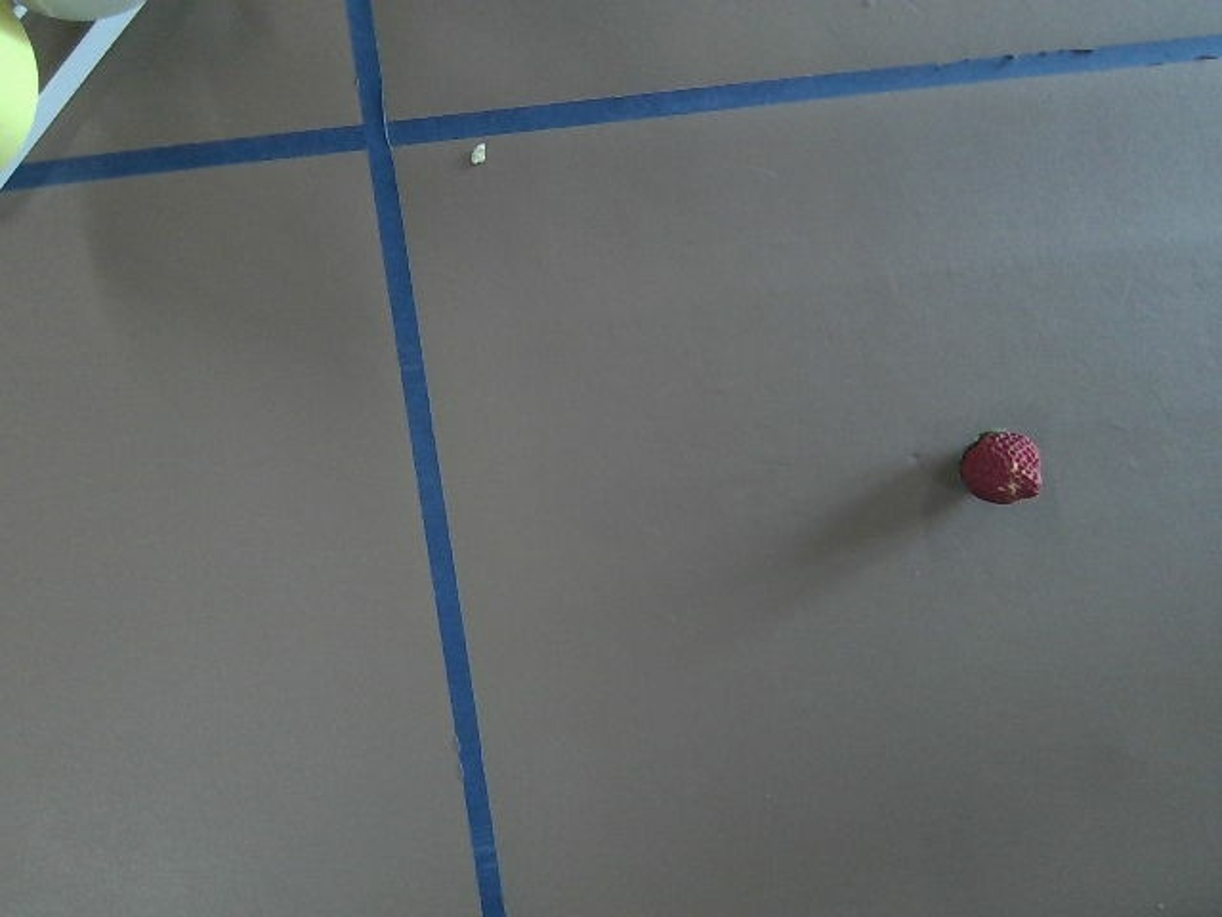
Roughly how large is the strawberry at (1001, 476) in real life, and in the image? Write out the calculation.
Physical span ≈ 3.0 cm
Opposite edges: (1001, 430), (1001, 503)
Span in the image = 503 − 430 = 73 px
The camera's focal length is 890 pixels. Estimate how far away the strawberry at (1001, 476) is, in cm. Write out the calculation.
Distance = focal length × physical span / span in the image = 890 × 3.0 / 73 = 36.6 cm
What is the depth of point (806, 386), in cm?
37.5
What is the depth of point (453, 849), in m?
0.378
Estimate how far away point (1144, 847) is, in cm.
40.5
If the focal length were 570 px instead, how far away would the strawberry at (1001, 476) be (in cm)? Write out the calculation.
Distance = focal length × physical span / span in the image = 570 × 3.0 / 73 = 23.4 cm
